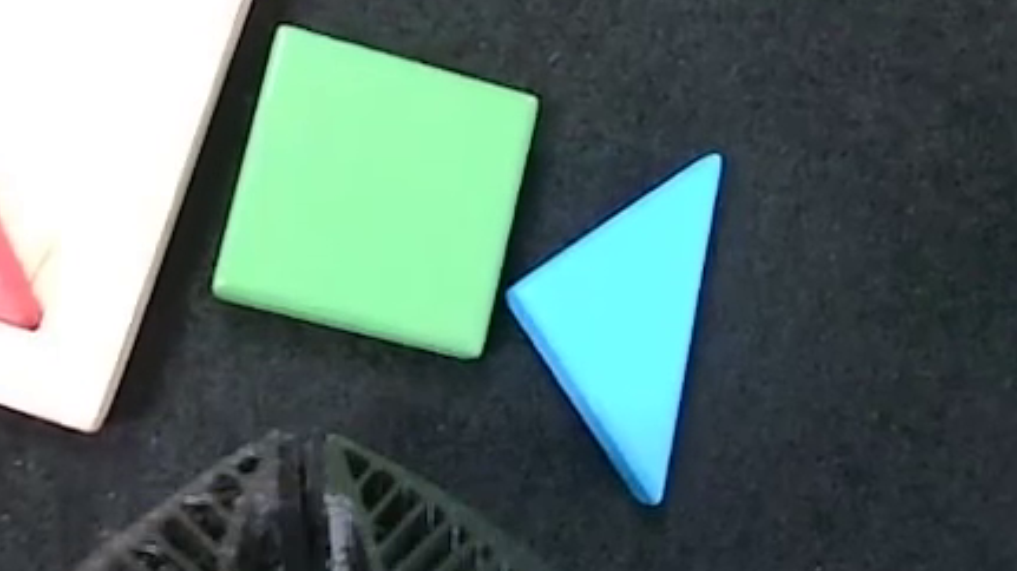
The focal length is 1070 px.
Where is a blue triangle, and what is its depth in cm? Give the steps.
Pixel: (607, 307)
Edge pixels: (509, 298), (693, 330)
Size in the image = sqrt((693 - 509)^2 + (330 - 298)^2) = 187 px
Real size: about 2.6 cm
Depth = focal length * real size / size in the image = 1070 * 2.6 / 187 = 14.9 cm
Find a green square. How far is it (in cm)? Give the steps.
Pixel: (383, 159)
Edge pixels: (243, 159), (509, 226)
Size in the image = sqrt((509 - 243)^2 + (226 - 159)^2) = 274 px
Real size: about 3.6 cm
Depth = focal length * real size / size in the image = 1070 * 3.6 / 274 = 14.1 cm
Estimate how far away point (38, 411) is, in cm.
13.8
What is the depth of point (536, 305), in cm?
14.6
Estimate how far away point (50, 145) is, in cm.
14.4
